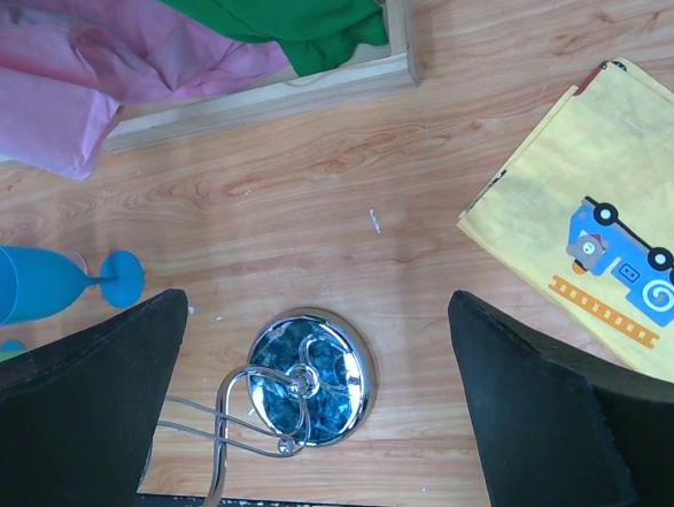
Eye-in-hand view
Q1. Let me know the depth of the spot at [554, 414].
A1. It's roughly 81 mm from the lens.

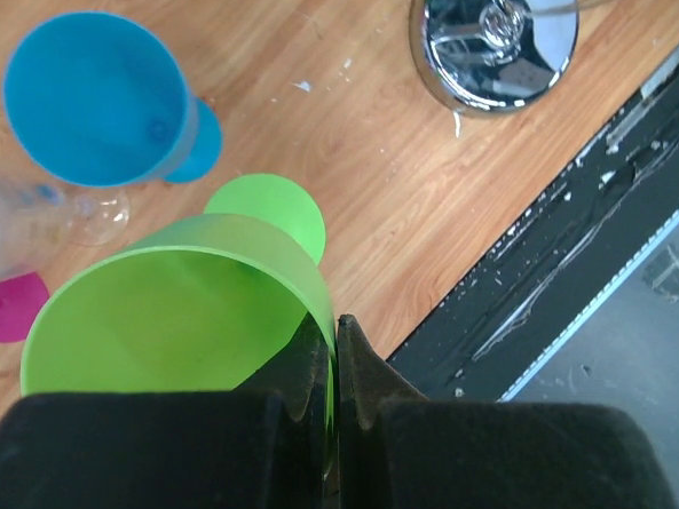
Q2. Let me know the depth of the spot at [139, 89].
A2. It's roughly 289 mm from the lens.

